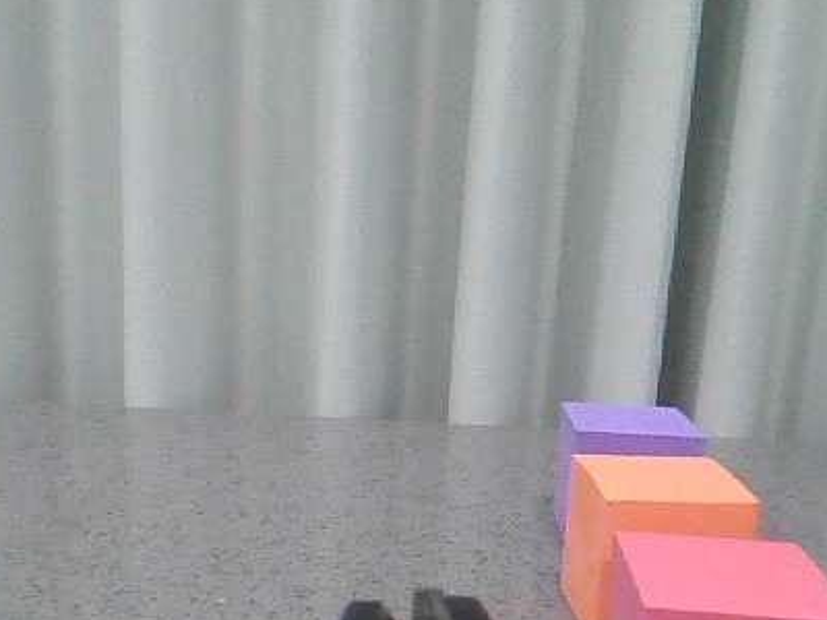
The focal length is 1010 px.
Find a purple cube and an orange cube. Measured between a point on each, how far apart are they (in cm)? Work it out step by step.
Purple cube: at (596, 428), depth ≈ 48.2 cm
Orange cube: at (619, 490), depth ≈ 38.5 cm
Offset across the image ≈ 2.6 cm
Depth offset = 48.2 - 38.5 = 9.7 cm
Straight-line distance = √(offset across the image² + depth offset²) = √(2.6² + 9.7²) = 10.0 cm
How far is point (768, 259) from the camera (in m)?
0.699
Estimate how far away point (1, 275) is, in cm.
71.3
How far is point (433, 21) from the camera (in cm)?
68.1
